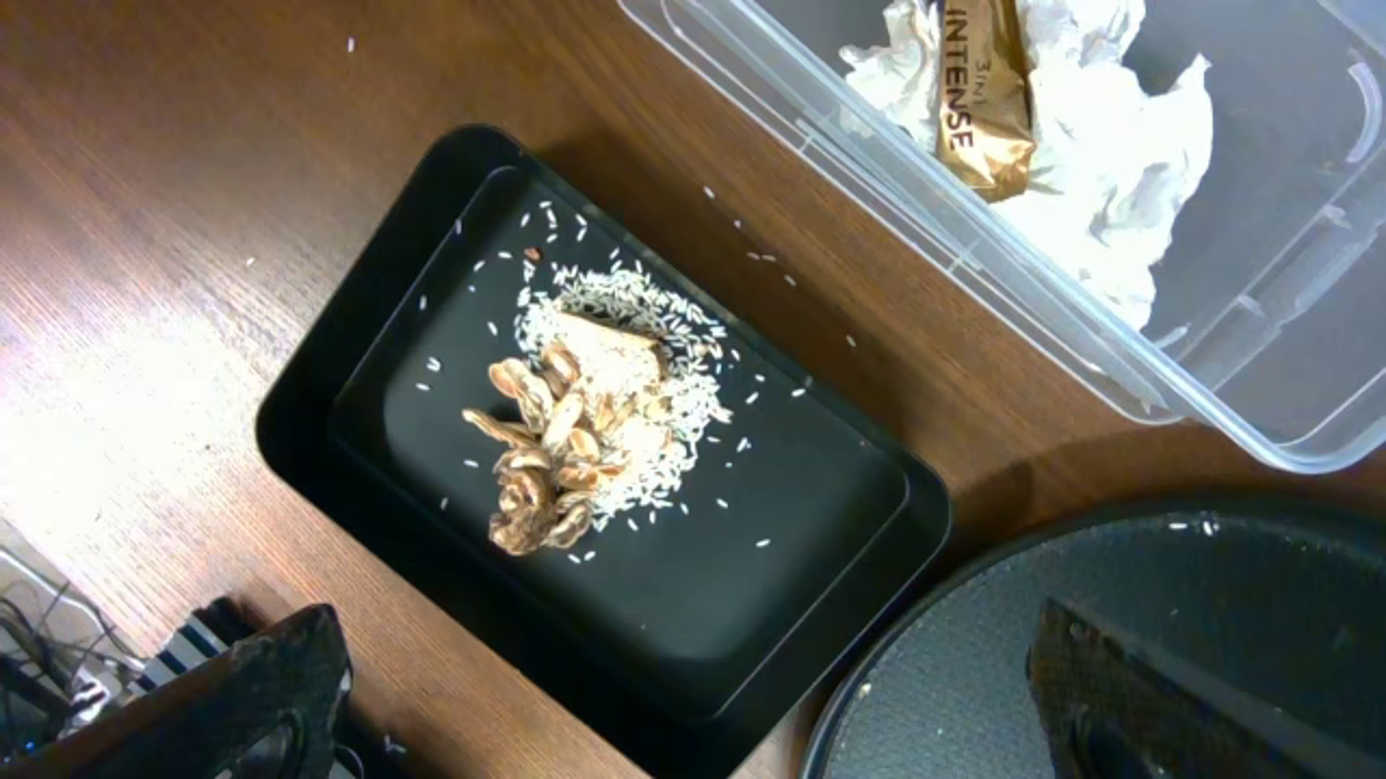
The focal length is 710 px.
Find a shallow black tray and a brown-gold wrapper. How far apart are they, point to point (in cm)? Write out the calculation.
Shallow black tray: pixel (681, 635), depth ≈ 34.6 cm
Brown-gold wrapper: pixel (984, 98), depth ≈ 27.4 cm
Difference in the image plane ≈ 26.4 cm
Depth difference = 34.6 - 27.4 = 7.2 cm
Straight-line distance = √(difference in the image plane² + depth difference²) = √(26.4² + 7.2²) = 27.4 cm
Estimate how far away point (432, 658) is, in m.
0.365
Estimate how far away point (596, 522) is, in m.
0.344
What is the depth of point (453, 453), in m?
0.348
